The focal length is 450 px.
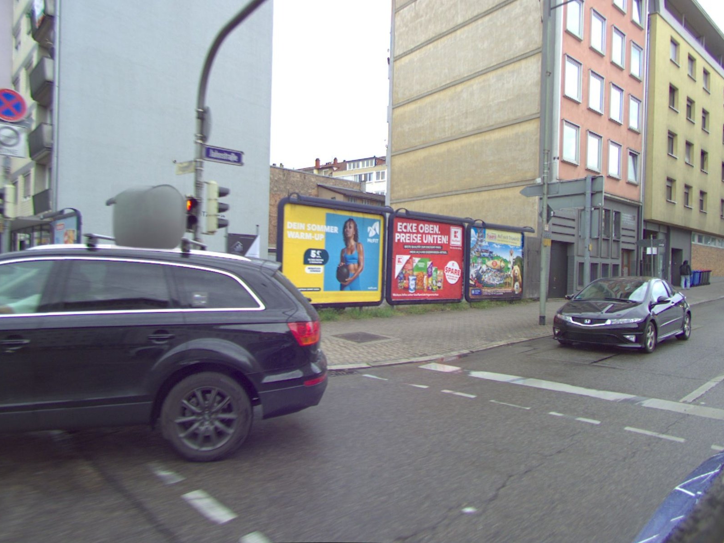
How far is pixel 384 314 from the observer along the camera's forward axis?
13.6m

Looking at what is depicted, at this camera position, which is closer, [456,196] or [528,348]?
[528,348]

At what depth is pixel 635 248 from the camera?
26.8m

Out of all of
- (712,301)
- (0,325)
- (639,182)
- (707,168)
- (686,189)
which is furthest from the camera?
(707,168)

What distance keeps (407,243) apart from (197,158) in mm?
8281

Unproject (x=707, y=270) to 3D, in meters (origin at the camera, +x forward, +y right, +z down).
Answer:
(32.42, 23.45, -0.07)

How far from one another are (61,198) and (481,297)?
17.8 meters

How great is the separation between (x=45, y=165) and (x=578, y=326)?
77.8ft

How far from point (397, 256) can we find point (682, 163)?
25.0m

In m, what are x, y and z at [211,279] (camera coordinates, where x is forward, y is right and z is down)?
(3.90, -1.33, 0.07)

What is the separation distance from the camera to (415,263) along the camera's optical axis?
14.7 metres

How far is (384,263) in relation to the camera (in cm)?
1375

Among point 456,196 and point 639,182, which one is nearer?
point 456,196

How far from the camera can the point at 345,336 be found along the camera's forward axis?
32.1 feet

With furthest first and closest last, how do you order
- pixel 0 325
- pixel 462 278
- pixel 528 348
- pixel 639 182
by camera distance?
pixel 639 182
pixel 462 278
pixel 528 348
pixel 0 325

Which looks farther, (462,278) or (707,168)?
(707,168)

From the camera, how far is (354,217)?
42.6ft

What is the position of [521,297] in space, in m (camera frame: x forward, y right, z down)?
(18.73, 6.45, 1.02)

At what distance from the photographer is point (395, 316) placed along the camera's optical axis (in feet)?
44.3

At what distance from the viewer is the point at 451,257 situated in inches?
624

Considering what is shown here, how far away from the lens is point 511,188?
70.3ft

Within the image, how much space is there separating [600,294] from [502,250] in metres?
6.54

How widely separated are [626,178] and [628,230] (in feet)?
8.95
